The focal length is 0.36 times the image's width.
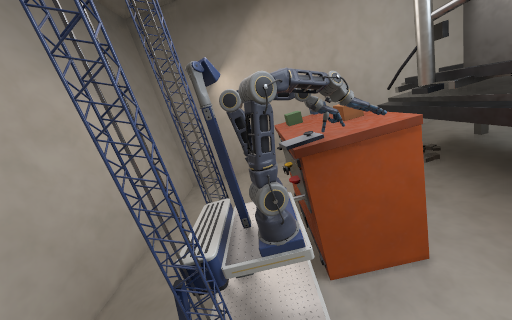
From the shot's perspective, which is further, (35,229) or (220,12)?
(220,12)

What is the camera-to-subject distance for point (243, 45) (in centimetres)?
324.7

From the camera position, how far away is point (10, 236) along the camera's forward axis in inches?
47.46

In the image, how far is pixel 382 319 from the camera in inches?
39.60

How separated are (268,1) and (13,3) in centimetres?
286.6

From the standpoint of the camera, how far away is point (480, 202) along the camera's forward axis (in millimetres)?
1528

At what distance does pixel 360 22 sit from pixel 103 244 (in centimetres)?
443.1

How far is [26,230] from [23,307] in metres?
0.445

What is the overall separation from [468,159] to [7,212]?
3.907 m

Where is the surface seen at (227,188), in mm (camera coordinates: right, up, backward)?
(-477, -477, -3329)

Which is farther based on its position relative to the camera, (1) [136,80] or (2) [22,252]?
(1) [136,80]

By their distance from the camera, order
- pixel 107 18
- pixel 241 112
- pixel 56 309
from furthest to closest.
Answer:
pixel 107 18
pixel 56 309
pixel 241 112

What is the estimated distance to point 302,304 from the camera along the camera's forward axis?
3.311ft

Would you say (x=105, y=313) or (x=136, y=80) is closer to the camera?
(x=105, y=313)

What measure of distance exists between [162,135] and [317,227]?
9.776ft

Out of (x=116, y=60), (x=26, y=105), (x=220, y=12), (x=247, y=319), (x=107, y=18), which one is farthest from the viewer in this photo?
(x=220, y=12)

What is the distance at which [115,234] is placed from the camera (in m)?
1.921

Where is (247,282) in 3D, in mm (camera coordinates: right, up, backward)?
(-53, -758, -1229)

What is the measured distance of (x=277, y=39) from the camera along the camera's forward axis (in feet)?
10.570

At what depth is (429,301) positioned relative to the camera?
1021 mm

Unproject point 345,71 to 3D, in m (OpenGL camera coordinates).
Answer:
(1.510, 1.493, -3.352)

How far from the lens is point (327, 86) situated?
0.752 meters

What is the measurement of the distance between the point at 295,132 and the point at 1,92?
80.44 inches
